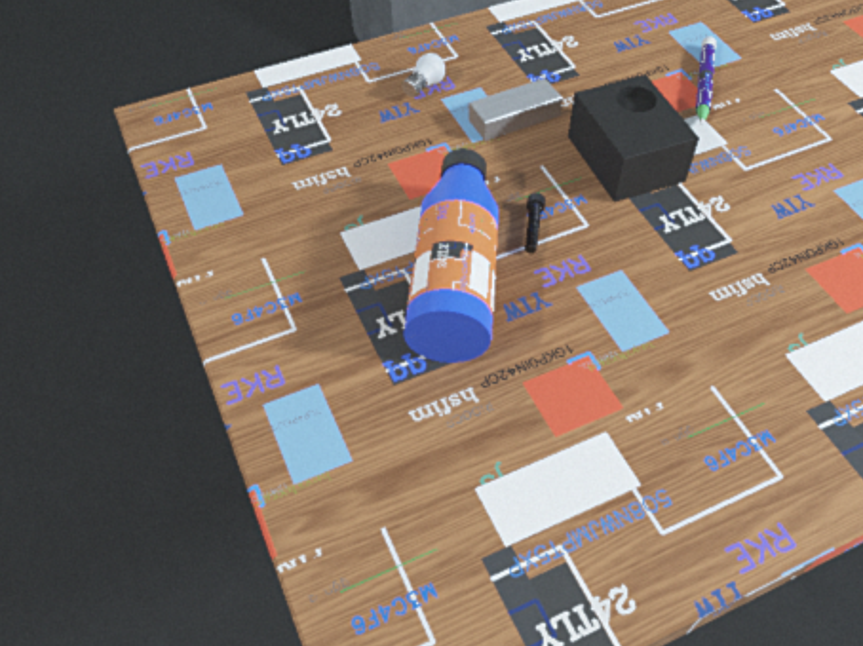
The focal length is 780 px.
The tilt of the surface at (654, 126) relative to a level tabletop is 0°.
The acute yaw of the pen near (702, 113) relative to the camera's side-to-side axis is 76°.
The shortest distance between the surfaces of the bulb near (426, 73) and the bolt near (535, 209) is 13.1 cm.
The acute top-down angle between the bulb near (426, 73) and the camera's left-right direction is 56°.
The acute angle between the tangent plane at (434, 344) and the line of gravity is 0°.
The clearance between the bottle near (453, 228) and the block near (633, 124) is 7.9 cm.
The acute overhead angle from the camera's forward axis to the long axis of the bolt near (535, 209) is 11°.
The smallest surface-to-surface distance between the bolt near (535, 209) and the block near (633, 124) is 4.6 cm.
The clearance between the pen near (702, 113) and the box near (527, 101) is 10.0 cm.
